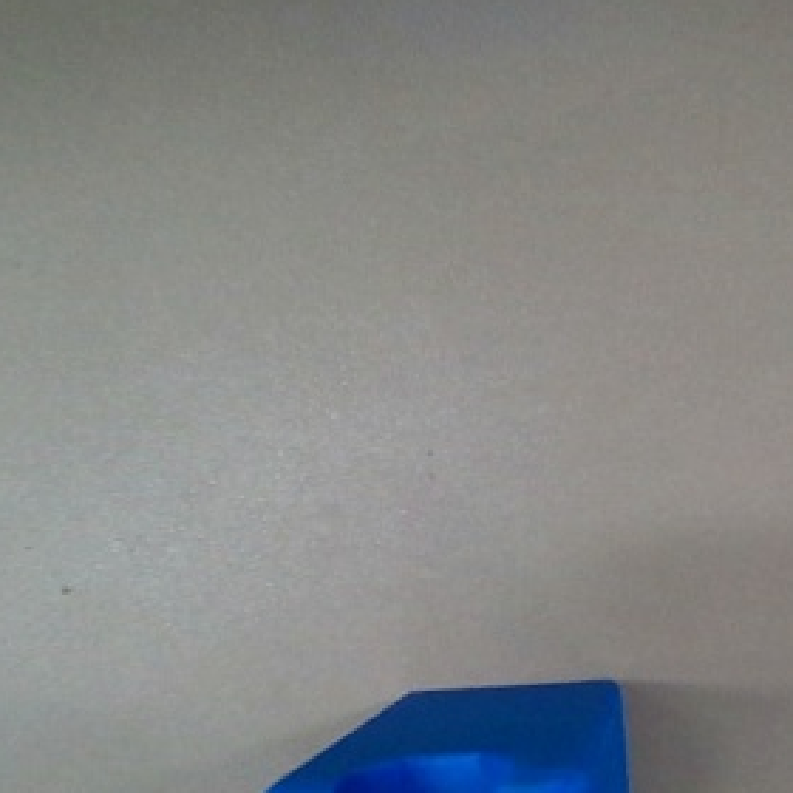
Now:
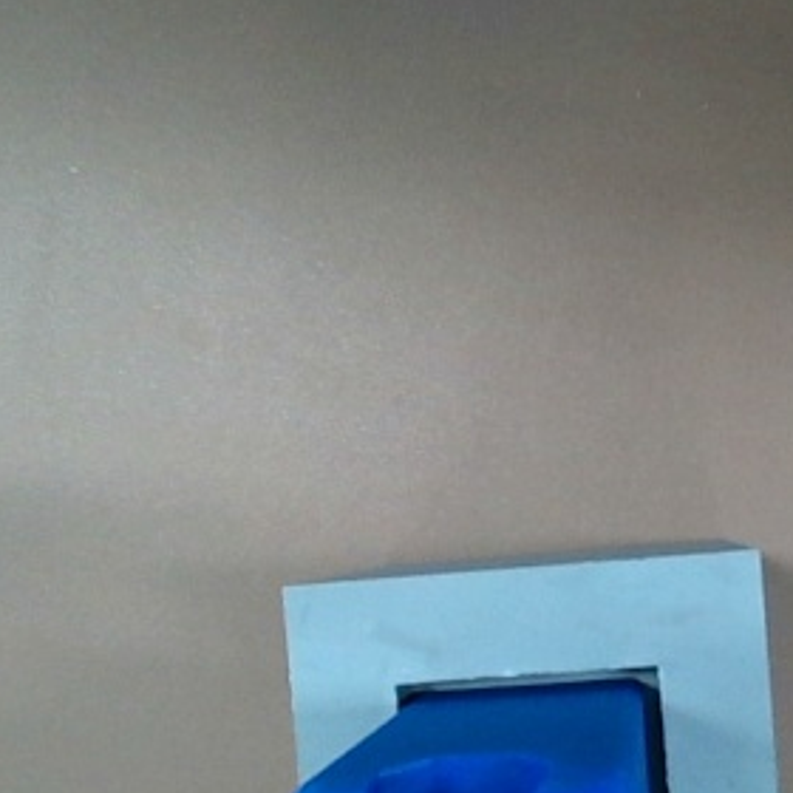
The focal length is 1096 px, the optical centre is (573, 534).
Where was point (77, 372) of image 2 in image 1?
out of view
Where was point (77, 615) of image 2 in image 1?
out of view
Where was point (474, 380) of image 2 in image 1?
out of view
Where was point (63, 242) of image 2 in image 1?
out of view
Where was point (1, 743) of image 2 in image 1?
out of view
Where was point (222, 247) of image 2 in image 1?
out of view
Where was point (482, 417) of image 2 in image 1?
out of view
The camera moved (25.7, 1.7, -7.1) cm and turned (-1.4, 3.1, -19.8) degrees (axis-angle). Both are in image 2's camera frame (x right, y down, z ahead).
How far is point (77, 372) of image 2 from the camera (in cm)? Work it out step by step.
Match in image 1: out of view, so can't triangulate
Depth ≈ 28.9 cm
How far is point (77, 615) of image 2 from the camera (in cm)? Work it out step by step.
Match in image 1: out of view, so can't triangulate
Depth ≈ 29.0 cm
